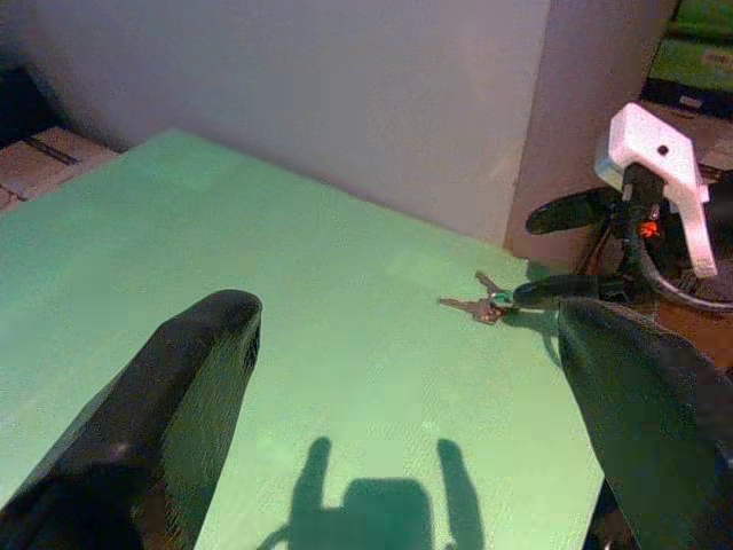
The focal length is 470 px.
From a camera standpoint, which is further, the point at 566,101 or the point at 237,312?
the point at 566,101

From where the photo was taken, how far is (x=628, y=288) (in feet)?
0.823

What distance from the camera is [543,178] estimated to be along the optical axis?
387 mm

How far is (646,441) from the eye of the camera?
0.072 metres

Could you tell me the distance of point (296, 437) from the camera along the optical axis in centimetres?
29.8

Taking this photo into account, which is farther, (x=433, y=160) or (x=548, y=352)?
(x=433, y=160)

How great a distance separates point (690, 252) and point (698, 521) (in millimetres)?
219

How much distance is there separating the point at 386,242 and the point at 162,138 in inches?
13.39

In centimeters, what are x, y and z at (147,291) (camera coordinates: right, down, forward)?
(-18.9, 1.2, 39.0)

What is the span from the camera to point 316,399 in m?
0.316

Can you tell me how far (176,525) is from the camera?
0.219ft

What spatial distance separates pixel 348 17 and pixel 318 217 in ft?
0.583

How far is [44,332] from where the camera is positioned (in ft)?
1.176

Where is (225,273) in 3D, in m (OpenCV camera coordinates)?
(-0.127, -0.004, 0.406)

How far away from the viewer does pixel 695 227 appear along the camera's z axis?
23.5cm

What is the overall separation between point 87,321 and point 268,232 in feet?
0.552

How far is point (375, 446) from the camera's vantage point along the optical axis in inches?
11.57

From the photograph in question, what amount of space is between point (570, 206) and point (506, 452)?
0.161 metres

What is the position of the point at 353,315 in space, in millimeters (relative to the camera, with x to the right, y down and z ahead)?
(-14, 31, 371)

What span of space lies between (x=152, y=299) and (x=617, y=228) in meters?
0.344

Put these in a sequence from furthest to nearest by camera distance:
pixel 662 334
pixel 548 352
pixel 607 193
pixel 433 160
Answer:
1. pixel 433 160
2. pixel 548 352
3. pixel 607 193
4. pixel 662 334

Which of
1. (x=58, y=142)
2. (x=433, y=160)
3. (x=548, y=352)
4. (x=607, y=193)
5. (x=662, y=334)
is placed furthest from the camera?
(x=58, y=142)

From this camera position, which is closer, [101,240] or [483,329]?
[483,329]
